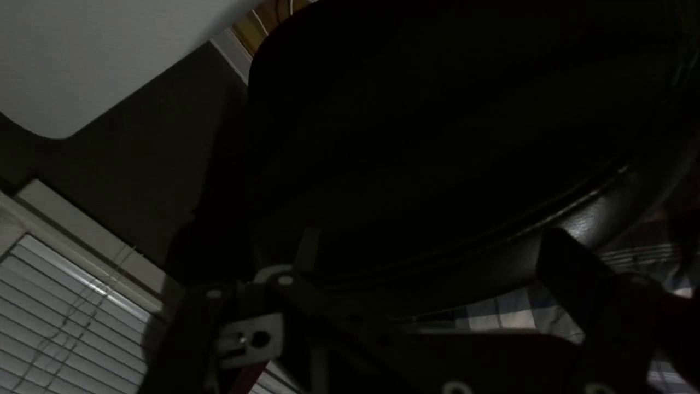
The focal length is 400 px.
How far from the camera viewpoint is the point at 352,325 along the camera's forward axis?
0.088m

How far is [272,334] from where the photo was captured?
0.116 m

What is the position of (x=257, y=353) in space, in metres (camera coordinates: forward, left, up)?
(0.115, 0.027, -0.044)

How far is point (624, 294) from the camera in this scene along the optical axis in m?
0.107

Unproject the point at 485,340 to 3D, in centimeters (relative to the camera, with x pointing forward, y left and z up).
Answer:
(9.4, -3.1, -3.3)

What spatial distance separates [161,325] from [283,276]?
0.864 m

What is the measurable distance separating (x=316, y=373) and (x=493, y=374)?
0.136ft

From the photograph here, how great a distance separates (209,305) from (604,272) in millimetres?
118

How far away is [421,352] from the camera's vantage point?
0.079 metres

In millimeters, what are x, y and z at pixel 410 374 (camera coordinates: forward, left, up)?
(72, -10, -32)

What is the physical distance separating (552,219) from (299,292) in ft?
0.504

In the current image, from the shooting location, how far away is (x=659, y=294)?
0.365 ft

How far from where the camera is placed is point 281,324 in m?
0.115

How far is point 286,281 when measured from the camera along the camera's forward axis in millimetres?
114

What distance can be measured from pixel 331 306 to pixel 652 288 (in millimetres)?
91

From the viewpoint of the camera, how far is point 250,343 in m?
0.114

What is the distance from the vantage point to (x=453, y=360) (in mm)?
78
